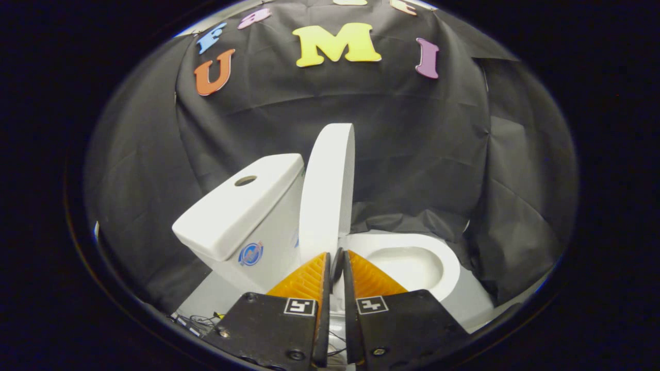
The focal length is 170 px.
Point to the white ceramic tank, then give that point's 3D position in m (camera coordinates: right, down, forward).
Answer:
(247, 217), at (-0.122, 0.047, 0.208)

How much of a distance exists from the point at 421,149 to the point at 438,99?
14.37 inches

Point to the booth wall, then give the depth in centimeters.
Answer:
[412, 144], 82.8 centimeters

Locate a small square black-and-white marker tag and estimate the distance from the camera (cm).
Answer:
(300, 307), 6.0 cm

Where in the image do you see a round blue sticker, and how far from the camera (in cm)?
(250, 254), 20.6 cm

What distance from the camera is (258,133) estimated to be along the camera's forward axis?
2.690 ft

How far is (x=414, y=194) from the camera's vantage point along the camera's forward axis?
3.318 ft

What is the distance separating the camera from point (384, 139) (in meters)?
0.832

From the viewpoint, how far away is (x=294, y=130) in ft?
2.678

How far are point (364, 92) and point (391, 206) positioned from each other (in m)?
0.832

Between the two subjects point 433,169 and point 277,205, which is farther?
point 433,169

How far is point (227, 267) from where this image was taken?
17.5 cm

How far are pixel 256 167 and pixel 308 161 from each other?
57.8 centimetres

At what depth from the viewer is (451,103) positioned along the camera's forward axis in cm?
59.9

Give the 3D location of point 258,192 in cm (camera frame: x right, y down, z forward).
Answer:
(-12.2, 0.9, 24.8)

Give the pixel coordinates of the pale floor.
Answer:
[474,304]

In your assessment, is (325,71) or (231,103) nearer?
(325,71)

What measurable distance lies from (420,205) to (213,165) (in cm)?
147.1

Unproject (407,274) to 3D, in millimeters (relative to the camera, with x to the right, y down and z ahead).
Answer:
(254, 348, 465)

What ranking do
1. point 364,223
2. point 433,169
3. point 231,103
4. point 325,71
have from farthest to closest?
1. point 364,223
2. point 433,169
3. point 231,103
4. point 325,71

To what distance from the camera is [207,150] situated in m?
0.843

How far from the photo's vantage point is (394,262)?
49.1cm
